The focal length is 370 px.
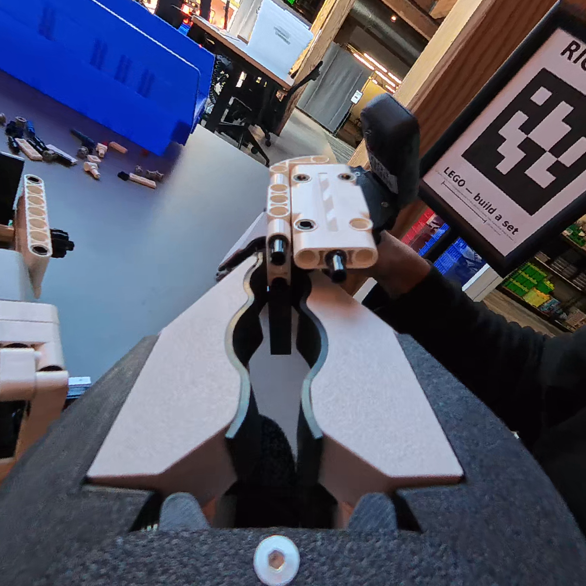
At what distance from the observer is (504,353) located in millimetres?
402

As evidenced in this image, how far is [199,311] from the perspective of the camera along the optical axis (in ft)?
0.339

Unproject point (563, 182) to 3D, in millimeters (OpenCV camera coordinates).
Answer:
(390, -159, 561)

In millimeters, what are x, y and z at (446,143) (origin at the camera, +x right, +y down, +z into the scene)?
(258, -252, 653)

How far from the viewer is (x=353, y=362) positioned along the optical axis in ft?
0.288

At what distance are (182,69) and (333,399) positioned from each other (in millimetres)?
395

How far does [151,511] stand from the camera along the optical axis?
0.059 metres

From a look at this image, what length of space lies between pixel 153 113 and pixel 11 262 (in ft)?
1.088

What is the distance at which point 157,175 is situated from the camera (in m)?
0.373

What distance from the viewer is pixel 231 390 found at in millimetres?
79

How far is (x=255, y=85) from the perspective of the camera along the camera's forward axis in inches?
129.52

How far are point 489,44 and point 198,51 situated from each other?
1.719 feet

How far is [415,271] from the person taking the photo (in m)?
0.396

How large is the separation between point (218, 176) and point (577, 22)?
21.15 inches

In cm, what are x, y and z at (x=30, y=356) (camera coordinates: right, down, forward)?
(-7.3, 1.8, 10.1)

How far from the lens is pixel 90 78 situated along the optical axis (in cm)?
37.1

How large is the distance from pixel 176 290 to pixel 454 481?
0.230 metres

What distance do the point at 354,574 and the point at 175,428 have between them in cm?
4.0
